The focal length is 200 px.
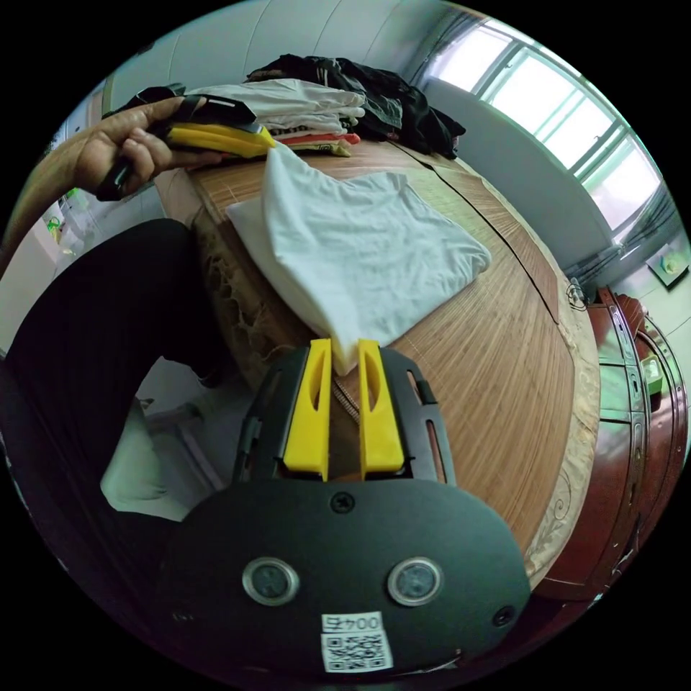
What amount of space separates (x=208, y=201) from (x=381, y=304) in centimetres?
35.5

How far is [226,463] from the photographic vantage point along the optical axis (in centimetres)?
63.9

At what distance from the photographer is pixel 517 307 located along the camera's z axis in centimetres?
44.1

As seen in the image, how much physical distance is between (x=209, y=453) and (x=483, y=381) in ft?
3.039

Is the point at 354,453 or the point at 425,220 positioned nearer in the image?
the point at 354,453

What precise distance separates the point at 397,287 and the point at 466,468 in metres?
0.293

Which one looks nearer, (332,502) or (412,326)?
(332,502)

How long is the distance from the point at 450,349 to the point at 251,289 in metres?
0.305

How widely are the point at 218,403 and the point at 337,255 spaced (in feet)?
2.553

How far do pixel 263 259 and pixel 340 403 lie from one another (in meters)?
0.201

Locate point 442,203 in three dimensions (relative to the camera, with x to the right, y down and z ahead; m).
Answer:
(0.298, -0.460, 0.495)

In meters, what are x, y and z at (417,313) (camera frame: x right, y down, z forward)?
(0.102, -0.053, 0.285)

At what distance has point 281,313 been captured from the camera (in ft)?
0.777

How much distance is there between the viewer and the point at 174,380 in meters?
0.676

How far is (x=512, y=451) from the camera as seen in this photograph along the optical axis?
0.920ft

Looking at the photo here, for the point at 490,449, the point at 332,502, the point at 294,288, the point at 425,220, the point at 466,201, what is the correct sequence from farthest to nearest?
the point at 466,201
the point at 425,220
the point at 490,449
the point at 294,288
the point at 332,502

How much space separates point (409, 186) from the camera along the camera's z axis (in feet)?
1.252

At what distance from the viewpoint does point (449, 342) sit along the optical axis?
0.298 m

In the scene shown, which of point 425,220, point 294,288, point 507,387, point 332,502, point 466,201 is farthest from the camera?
point 466,201

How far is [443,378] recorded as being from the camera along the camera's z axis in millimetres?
272

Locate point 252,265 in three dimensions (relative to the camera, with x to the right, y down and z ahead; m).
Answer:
(-0.130, -0.113, 0.242)

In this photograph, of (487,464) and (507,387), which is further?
(507,387)

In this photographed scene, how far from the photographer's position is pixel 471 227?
502mm
